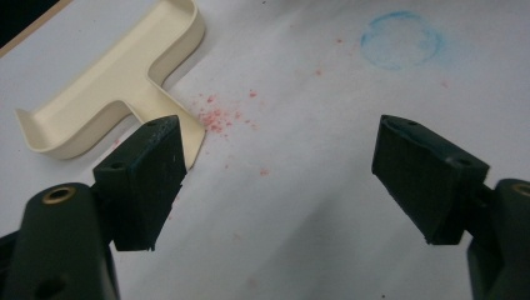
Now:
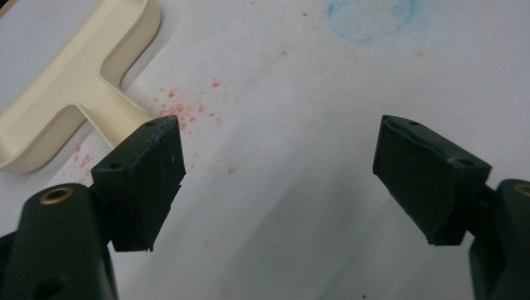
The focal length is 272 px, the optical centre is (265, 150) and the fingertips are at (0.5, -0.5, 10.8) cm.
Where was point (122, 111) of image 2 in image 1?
[163, 111]
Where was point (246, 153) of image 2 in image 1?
[279, 158]
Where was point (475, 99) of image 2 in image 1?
[493, 128]
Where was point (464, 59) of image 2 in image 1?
[483, 92]
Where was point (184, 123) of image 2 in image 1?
[220, 126]
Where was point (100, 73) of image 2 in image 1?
[148, 74]
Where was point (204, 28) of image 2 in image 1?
[244, 44]
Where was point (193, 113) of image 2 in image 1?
[229, 118]
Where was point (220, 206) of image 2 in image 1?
[251, 204]
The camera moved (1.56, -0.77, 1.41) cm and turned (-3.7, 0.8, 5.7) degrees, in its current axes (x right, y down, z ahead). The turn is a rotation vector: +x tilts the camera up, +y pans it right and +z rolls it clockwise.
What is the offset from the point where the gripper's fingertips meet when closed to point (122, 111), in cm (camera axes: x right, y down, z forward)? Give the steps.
Same point in image 1: (163, 111)
Lens distortion: small
Without the rotation = (163, 111) rotated by (3.7, -0.8, -5.7) degrees = (153, 103)
Shift in x = 153 - 122 = 31 px
Pixels from centre = 153 - 265 = -112 px
Depth = (focal length * move right - pixels from centre * move ahead) / shift = (272 * 1.56 - (-112) * 1.41) / 31 = (424.32 - (-157.92)) / 31 = 582.24 / 31 = 18.8 cm
Right of the camera = (x - centre x) * depth / focal length = (122 - 265) * 18.8 / 272 = -9.9 cm
Down from the camera = (y - centre y) * depth / focal length = (111 - 150) * 18.8 / 272 = -2.7 cm
Offset = (right, down, depth) - fingertips = (-9.9, -2.7, 18.8) - (0.5, -0.5, 10.8) = (-10.4, -2.2, 8.0) cm
If I closed now, would that point be between the fingertips? no
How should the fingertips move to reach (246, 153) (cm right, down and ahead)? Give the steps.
Same point in image 1: (279, 158)
Lens distortion: small
Without the rotation = (279, 158) rotated by (3.7, -0.8, -5.7) degrees = (275, 139)
Shift in x = 275 - 246 = 29 px
Pixels from centre = 275 - 265 = 10 px
Depth = (focal length * move right - pixels from centre * move ahead) / shift = (272 * 1.56 - 10 * 1.41) / 29 = (424.32 - 14.1) / 29 = 410.22 / 29 = 14.1 cm
Right of the camera = (x - centre x) * depth / focal length = (246 - 265) * 14.1 / 272 = -1.0 cm
Down from the camera = (y - centre y) * depth / focal length = (153 - 150) * 14.1 / 272 = 0.2 cm
Offset = (right, down, depth) - fingertips = (-1.0, 0.2, 14.1) - (0.5, -0.5, 10.8) = (-1.5, 0.7, 3.3) cm
If I closed now, would that point be between the fingertips? no
